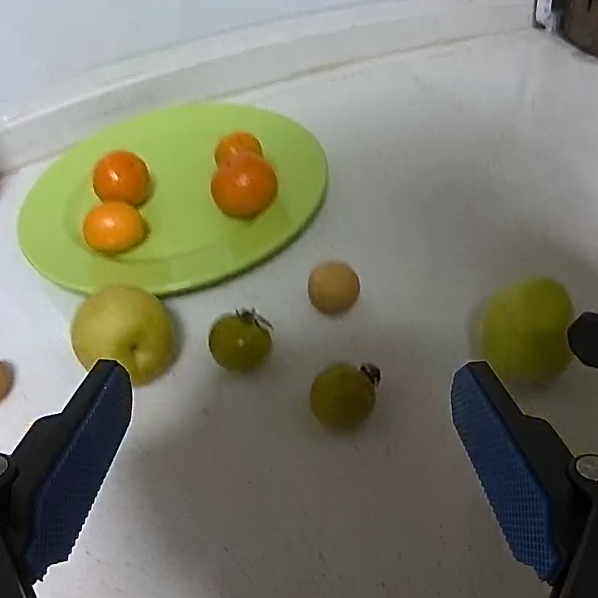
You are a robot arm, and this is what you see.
If this photo were turned upside down, would the smaller brown fruit at x=330, y=286 show up to the right or left of the small green tomato at x=240, y=337?
left
Pushing the small green tomato at x=240, y=337 over toward the smaller brown fruit at x=330, y=286: right or left, camera view?
right
